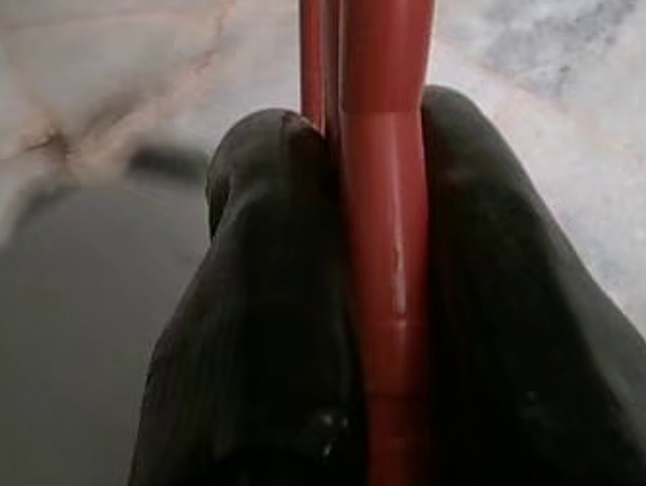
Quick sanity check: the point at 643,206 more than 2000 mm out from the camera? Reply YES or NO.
NO
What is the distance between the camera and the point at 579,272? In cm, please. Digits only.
7
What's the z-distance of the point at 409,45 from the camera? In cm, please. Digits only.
7
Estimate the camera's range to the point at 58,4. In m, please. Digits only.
0.57
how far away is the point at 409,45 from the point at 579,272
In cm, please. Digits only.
2
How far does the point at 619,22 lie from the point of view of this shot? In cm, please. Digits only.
63
